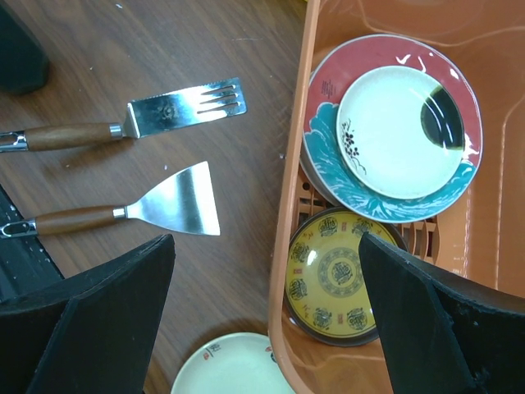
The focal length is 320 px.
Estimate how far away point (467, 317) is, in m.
0.069
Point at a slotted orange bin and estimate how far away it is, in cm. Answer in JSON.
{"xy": [472, 240], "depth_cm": 38.8}
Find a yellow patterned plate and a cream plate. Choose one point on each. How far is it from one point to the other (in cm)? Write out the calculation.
Yellow patterned plate: pixel (326, 300), depth ≈ 35.5 cm
Cream plate: pixel (399, 125), depth ≈ 36.7 cm
Offset in the image plane ≈ 21.4 cm
Depth offset = 36.7 − 35.5 = 1.2 cm
Straight-line distance = √(offset in the image plane² + depth offset²) = √(21.4² + 1.2²) = 21.4 cm
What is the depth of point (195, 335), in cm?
36.6
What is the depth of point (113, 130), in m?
0.354
